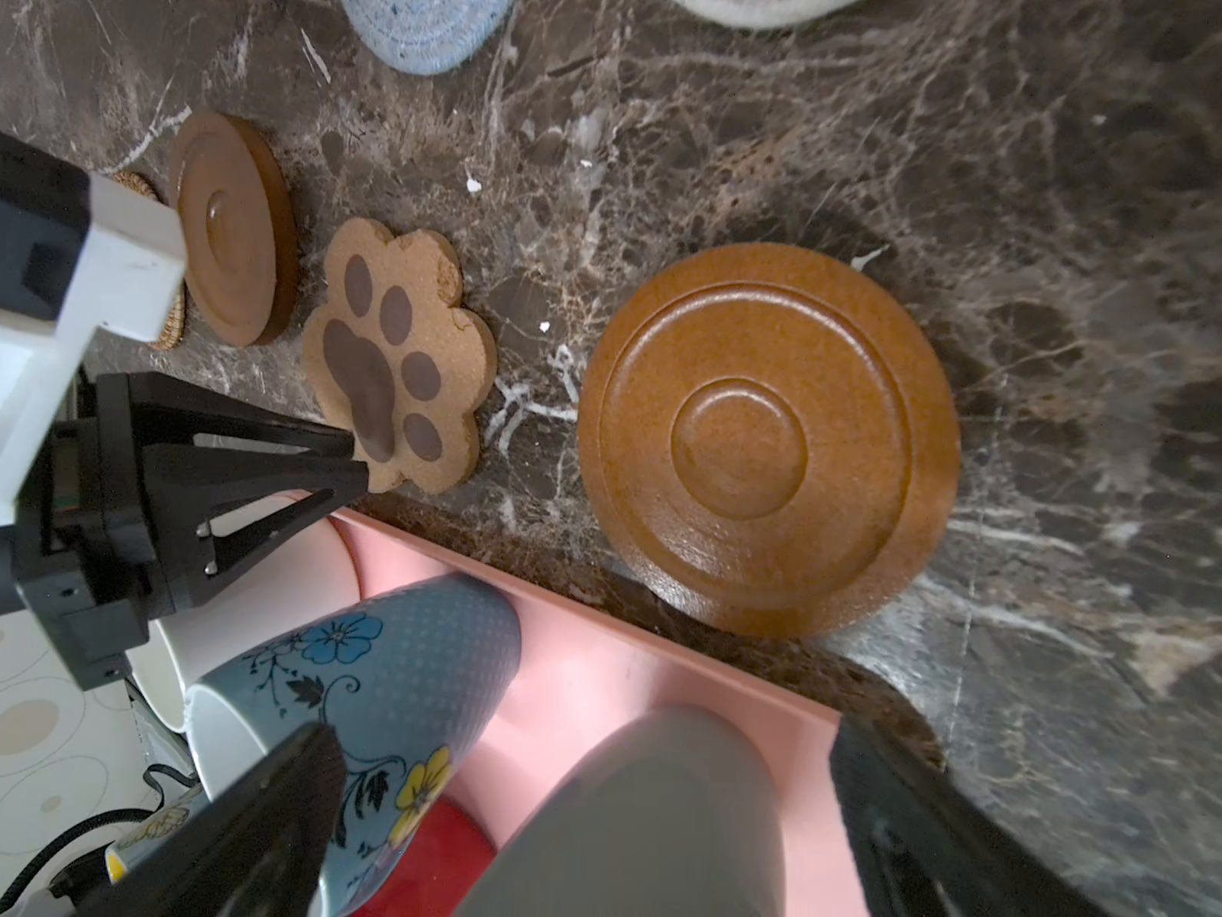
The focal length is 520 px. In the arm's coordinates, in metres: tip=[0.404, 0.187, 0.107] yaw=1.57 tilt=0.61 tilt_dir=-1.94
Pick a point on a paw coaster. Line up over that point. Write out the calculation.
Paw coaster: pixel (397, 351)
Where the gripper would land: (726, 564)
Gap right in the image: about -0.151 m
Gap up in the image: about 0.056 m
Image right, in the arm's axes = (cos(yaw), sin(yaw)) = (cos(1.57), sin(1.57)) = (0.001, 1.000)
Image up, in the arm's axes = (-sin(yaw), cos(yaw)) = (-1.000, 0.001)
Move = gap right * image right + gap up * image up = -0.151 * (0.001, 1.000) + 0.056 * (-1.000, 0.001) = (-0.056, -0.151) m
Goal = tip + move = (0.404, 0.187) + (-0.056, -0.151) = (0.348, 0.036) m
Distance to move = sqrt((-0.056)^2 + (-0.151)^2) = 0.161 m
Lined up already (within 0.02 m)? 0.161 >= 0.02, so no
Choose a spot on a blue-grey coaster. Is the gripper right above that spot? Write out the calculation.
Blue-grey coaster: pixel (422, 36)
Where the gripper would land: (726, 564)
Gap right in the image: about -0.119 m
Gap up in the image: about 0.160 m
Image right, in the arm's axes = (cos(yaw), sin(yaw)) = (cos(1.57), sin(1.57)) = (0.001, 1.000)
Image up, in the arm's axes = (-sin(yaw), cos(yaw)) = (-1.000, 0.001)
Move = gap right * image right + gap up * image up = -0.119 * (0.001, 1.000) + 0.160 * (-1.000, 0.001) = (-0.160, -0.119) m
Goal = tip + move = (0.404, 0.187) + (-0.160, -0.119) = (0.244, 0.068) m
Distance to move = sqrt((-0.160)^2 + (-0.119)^2) = 0.199 m
Lined up (within 0.02 m)? 0.199 >= 0.02, so no
